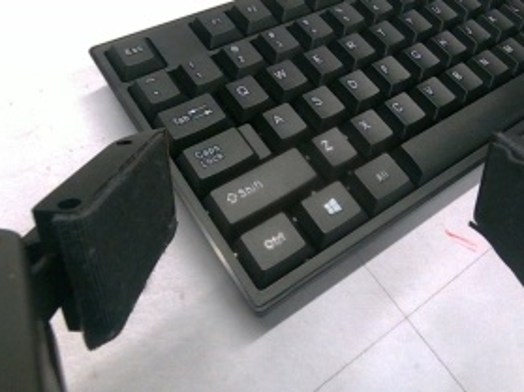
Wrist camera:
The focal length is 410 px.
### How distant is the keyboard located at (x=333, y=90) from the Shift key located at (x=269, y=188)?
0.057 meters

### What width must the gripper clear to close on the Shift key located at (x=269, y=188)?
0.017 meters

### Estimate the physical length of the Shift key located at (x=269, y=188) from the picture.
0.038 meters

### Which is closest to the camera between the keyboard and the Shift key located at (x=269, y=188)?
the Shift key

